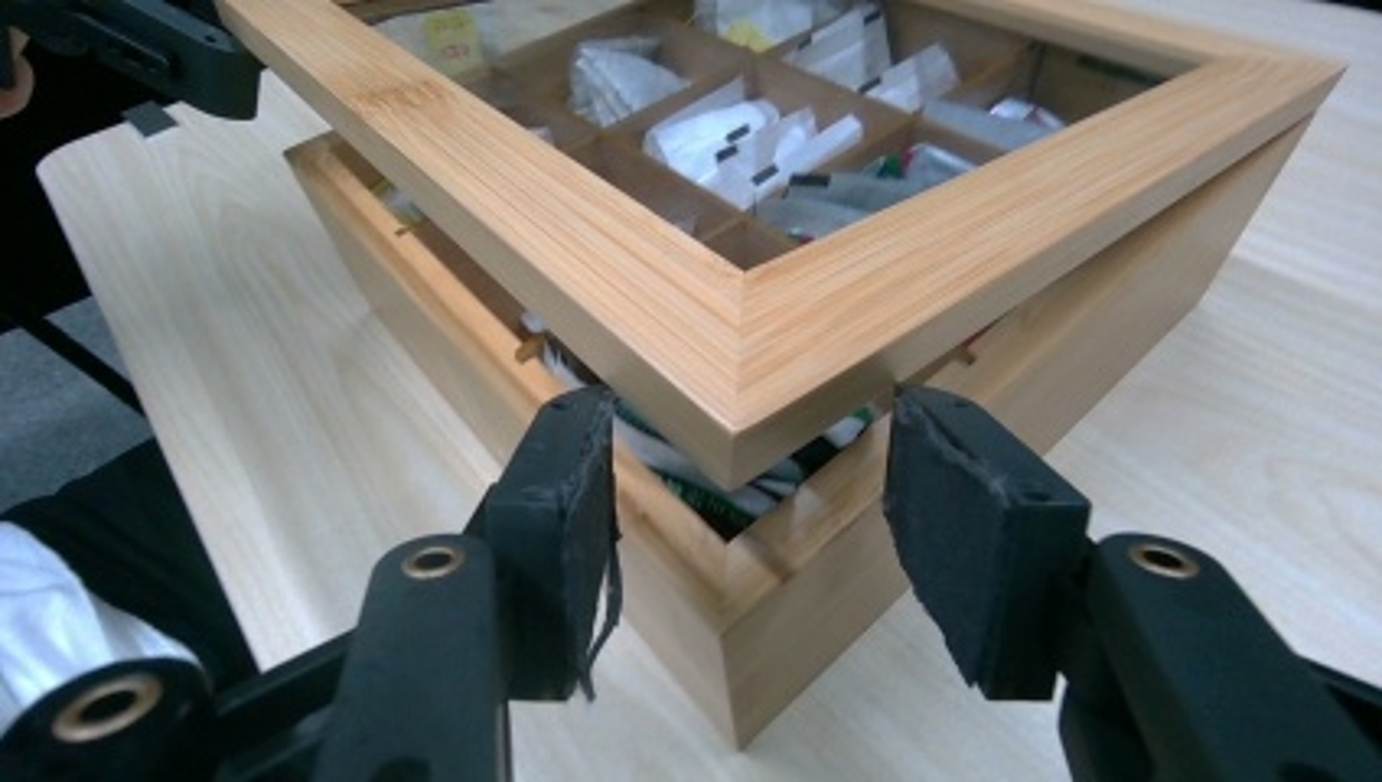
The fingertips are 10.0 centimetres off the table.
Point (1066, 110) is 6.0 centimetres above the table.
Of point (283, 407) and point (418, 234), point (418, 234) is higher.
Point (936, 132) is 7.6 centimetres above the table.
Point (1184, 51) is 8.6 centimetres above the table.
